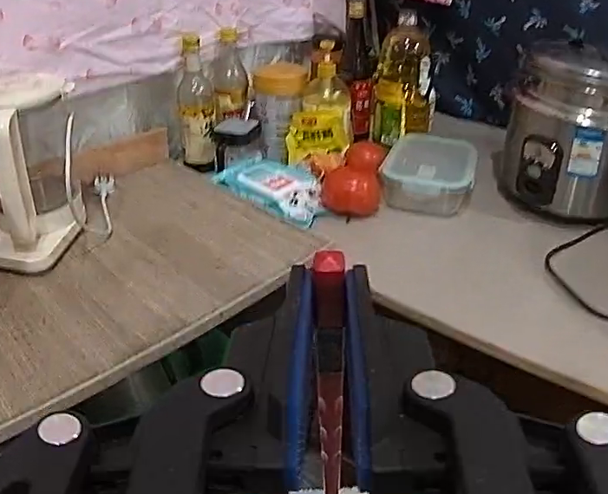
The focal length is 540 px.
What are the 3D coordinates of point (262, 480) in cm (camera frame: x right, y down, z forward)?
(-0.6, 3.2, 6.9)

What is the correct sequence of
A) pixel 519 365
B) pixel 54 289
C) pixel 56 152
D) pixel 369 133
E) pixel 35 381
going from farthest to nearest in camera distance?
pixel 369 133, pixel 56 152, pixel 54 289, pixel 519 365, pixel 35 381

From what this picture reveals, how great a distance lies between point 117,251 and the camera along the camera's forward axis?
0.70 metres

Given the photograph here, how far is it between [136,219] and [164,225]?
48mm

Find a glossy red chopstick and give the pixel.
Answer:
[330,435]

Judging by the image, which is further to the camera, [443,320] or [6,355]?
[443,320]

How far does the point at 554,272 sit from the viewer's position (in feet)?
2.26

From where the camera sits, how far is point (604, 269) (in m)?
0.70

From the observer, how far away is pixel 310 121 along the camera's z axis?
2.953 ft

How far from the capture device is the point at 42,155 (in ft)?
2.16

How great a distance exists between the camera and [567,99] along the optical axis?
0.71m

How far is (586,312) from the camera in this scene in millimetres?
624

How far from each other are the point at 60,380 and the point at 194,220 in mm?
344

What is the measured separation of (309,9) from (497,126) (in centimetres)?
51.4

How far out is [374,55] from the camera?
3.214 ft

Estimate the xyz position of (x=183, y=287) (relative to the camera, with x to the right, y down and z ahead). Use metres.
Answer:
(-0.147, 0.052, 0.646)

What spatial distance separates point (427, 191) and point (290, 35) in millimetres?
488

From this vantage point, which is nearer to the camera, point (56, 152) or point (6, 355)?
point (6, 355)
